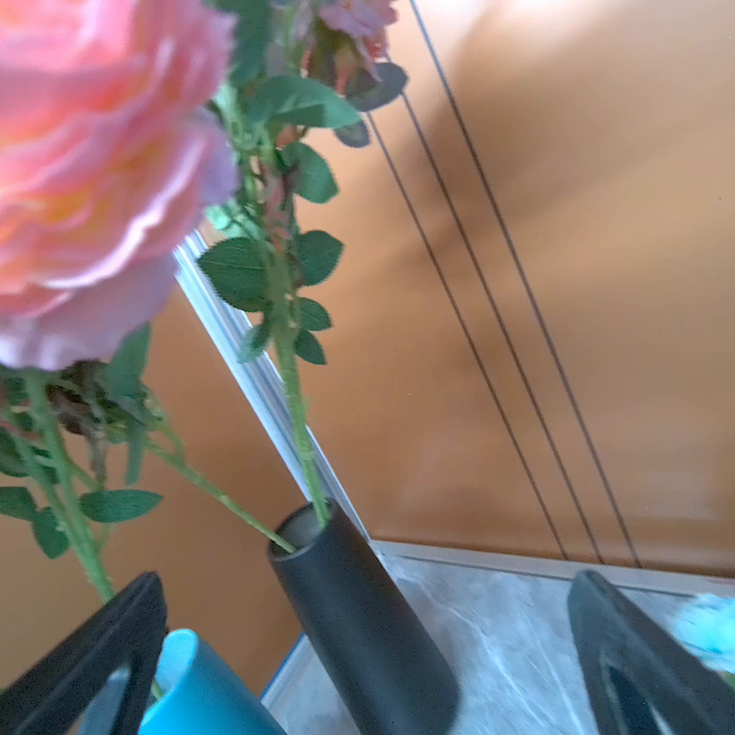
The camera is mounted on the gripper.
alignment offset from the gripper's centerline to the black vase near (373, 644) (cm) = right 0.5 and down 25.5
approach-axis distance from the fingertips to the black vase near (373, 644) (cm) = 14.0
